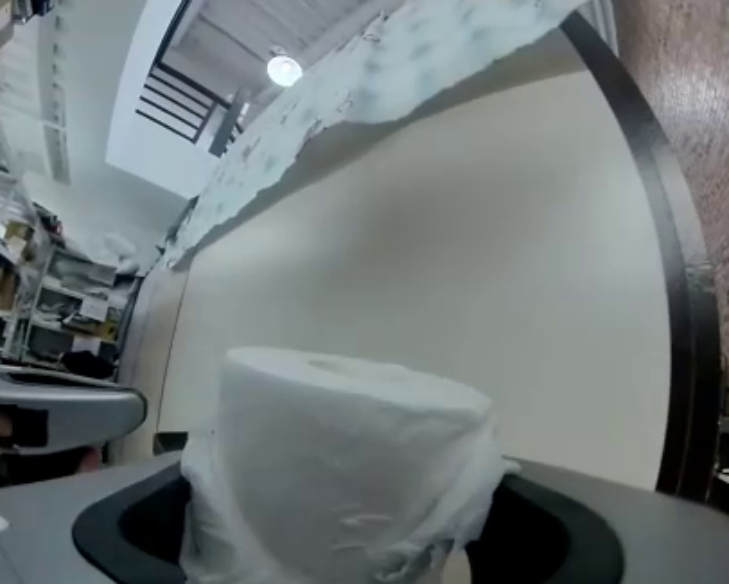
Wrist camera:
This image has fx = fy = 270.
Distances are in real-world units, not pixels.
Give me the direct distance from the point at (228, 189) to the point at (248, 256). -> 304 mm
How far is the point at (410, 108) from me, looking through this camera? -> 262 mm
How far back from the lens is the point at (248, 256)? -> 430 mm
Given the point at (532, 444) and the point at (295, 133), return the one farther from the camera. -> the point at (295, 133)
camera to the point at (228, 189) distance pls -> 612 mm
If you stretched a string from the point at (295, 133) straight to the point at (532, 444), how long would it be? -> 496 mm
